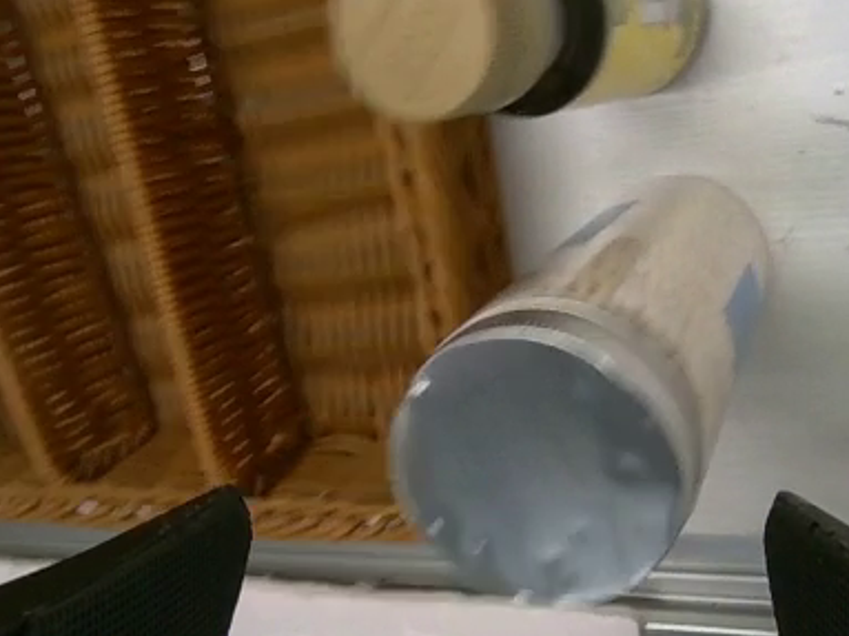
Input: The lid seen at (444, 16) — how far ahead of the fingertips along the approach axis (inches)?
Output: roughly 1.8 inches
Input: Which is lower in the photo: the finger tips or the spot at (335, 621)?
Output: the spot at (335, 621)
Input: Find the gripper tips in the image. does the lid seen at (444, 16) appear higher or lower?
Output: higher
